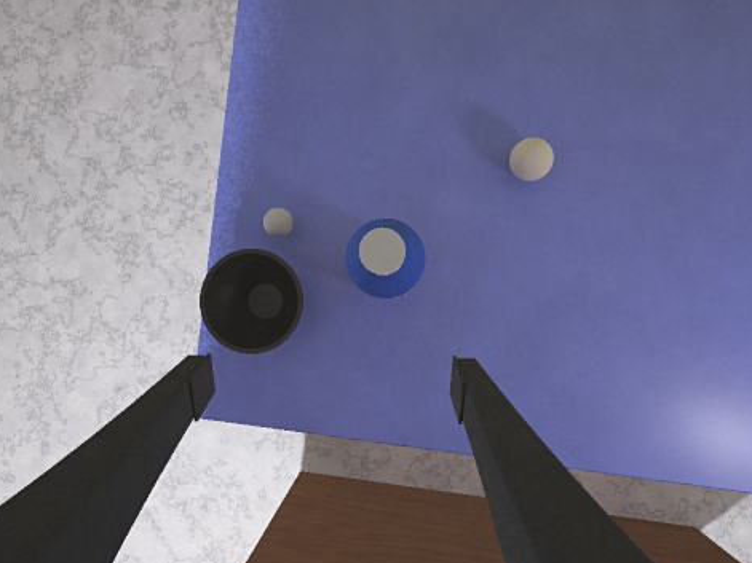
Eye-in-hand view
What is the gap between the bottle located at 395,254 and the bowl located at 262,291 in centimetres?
5.2 centimeters
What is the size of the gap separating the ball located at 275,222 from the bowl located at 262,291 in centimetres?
2.6 centimeters
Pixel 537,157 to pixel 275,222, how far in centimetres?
25.1 centimeters
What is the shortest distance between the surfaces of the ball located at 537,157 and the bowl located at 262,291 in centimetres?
22.8 centimeters
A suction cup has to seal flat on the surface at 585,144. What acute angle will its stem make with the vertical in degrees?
0 deg
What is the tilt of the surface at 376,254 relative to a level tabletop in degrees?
0 deg
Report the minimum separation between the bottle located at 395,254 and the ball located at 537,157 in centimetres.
11.9 centimeters
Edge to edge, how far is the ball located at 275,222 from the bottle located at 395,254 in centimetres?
7.5 centimeters
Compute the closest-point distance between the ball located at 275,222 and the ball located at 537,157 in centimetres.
21.8 centimeters
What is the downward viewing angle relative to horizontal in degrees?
86 deg
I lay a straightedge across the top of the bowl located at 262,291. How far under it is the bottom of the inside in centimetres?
4.4 centimeters
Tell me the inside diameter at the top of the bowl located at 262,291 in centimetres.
8.8 centimeters
